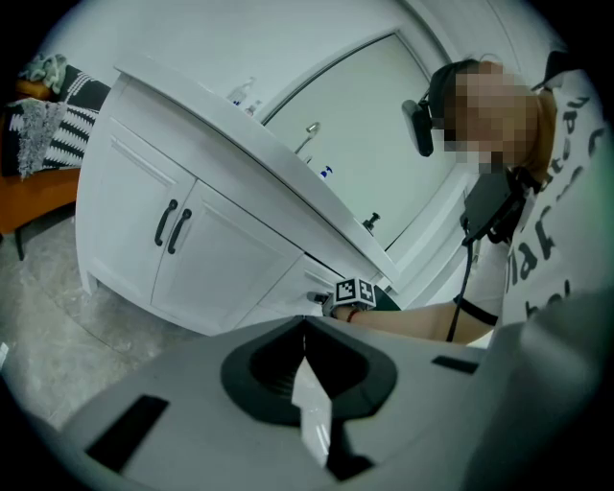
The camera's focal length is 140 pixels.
Query: distance camera the countertop @ (241, 115)
Result: 17.0 centimetres
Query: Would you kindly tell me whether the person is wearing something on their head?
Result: Yes, they are.
Query: Give the depth of the white vanity @ (191, 240) relative to the camera.
Result: 27.1 centimetres
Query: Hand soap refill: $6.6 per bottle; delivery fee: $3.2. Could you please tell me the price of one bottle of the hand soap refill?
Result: The hand soap refill costs $6.6 per bottle.
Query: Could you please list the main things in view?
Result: A white cabinet, a mirror, bottles, a person, an orange seat, patterned fabric and a gripper.
Query: Depth of the spot @ (293, 278) from the viewer?
Result: 39.2 centimetres
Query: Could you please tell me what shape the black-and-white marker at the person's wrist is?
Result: The marker at the wrist has a square shape.
